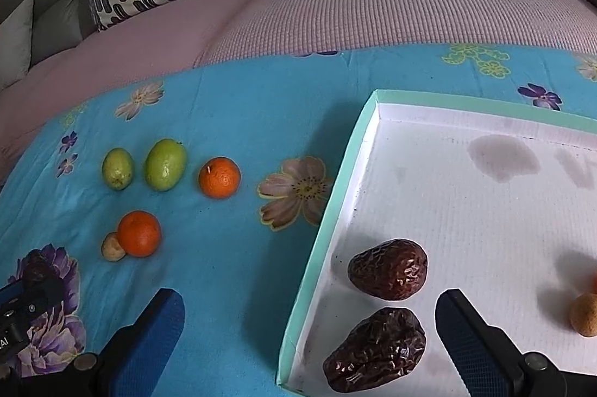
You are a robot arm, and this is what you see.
**Question:** How wide does the hand have to open to take the brown fruit at pixel <391, 269>?
Options: 4 cm | 2 cm
**Answer:** 4 cm

**Question:** hey which is further back, the small tan round fruit at pixel <111, 250> or the tray
Options: the tray | the small tan round fruit
**Answer:** the small tan round fruit

**Question:** What's the camera depth reading for the brown fruit at pixel <391, 269>?
Options: 9 cm | 17 cm
**Answer:** 17 cm

